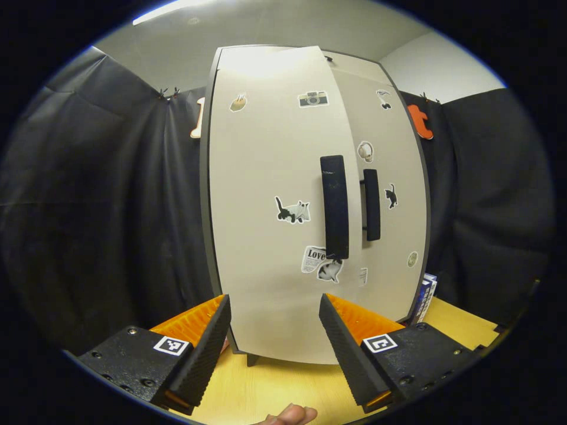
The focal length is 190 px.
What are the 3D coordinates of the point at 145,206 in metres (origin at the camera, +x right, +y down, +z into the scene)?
(-0.609, -0.031, 0.675)

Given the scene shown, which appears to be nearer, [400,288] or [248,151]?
[248,151]

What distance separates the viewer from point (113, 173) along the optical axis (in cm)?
44.6

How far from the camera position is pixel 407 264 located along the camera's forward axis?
1.184 ft

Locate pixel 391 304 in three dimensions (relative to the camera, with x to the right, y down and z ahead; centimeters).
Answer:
(27.7, 26.0, 36.3)

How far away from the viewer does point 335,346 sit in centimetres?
8.8

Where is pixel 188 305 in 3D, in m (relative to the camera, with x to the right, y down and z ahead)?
(-0.488, 0.553, 0.784)

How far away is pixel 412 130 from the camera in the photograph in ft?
1.156

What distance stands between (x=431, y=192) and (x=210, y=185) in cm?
102.5

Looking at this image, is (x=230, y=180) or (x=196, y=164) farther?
(x=196, y=164)

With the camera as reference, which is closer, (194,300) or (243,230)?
(243,230)

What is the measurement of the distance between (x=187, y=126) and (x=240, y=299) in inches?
36.43

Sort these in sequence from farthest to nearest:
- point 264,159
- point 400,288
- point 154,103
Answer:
point 154,103, point 400,288, point 264,159

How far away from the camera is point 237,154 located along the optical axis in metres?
0.299

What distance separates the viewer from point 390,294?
1.173ft

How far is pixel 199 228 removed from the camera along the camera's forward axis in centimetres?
79.5

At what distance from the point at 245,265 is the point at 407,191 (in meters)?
0.373

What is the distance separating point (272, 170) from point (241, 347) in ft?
1.441

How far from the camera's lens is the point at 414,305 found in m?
0.376

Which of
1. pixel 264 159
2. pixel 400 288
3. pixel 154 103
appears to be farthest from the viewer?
pixel 154 103

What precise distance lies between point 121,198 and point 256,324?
0.651m

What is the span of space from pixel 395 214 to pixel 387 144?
6.69 inches

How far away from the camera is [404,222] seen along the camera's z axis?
0.351m
